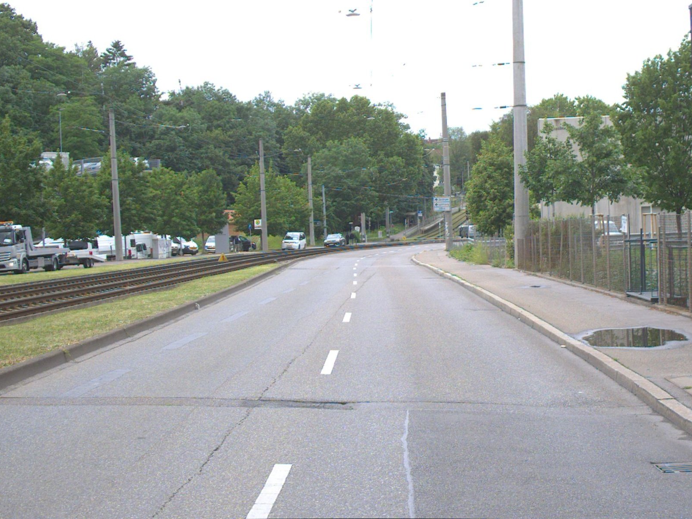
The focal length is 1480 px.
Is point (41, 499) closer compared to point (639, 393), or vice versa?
point (41, 499)

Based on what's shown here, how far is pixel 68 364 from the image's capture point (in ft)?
54.3

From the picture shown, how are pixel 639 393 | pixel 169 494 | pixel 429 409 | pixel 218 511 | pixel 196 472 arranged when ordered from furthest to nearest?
pixel 639 393 → pixel 429 409 → pixel 196 472 → pixel 169 494 → pixel 218 511

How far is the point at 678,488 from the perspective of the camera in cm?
915

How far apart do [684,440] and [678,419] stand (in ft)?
3.61

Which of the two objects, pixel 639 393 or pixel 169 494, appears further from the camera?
pixel 639 393

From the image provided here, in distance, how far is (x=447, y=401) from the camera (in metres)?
13.6

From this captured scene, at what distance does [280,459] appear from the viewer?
33.1 ft

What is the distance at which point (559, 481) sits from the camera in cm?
937

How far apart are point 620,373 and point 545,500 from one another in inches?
291

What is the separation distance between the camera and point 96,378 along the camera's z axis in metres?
15.6

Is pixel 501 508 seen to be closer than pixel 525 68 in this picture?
Yes

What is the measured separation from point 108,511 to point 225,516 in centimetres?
65

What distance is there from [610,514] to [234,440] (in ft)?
12.2

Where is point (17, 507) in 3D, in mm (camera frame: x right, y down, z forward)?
(-1842, 1381, 8351)

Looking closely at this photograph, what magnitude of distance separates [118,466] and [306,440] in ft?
5.61

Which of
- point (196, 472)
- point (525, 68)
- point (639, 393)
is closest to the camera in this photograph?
point (196, 472)

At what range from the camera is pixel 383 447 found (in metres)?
10.7

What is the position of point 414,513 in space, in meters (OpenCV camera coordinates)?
(0.38, 1.41, 8.26)

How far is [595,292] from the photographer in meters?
32.4

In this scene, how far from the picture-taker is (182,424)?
1192 centimetres

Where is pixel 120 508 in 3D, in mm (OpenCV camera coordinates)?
(-1259, 1380, 8293)

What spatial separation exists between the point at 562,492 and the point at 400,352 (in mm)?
9903
